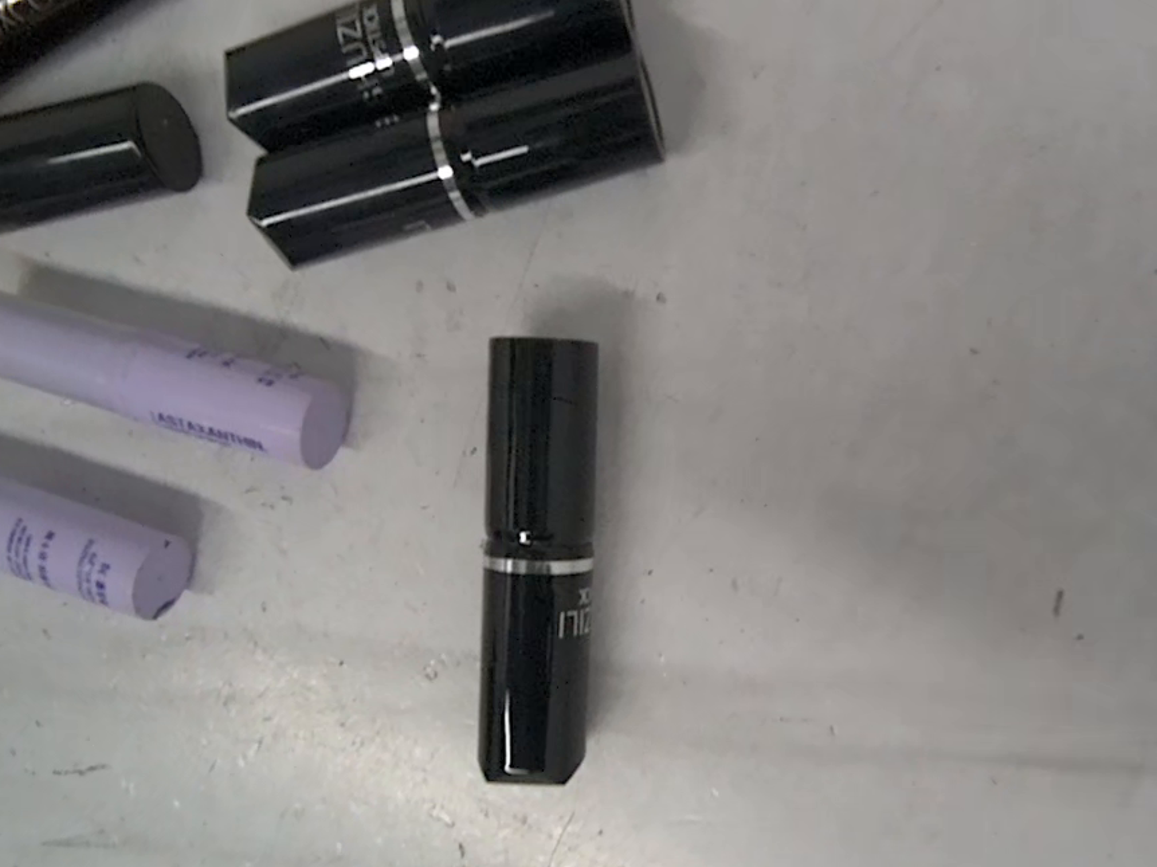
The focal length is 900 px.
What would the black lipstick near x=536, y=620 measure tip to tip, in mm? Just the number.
74
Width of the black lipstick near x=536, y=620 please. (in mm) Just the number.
20
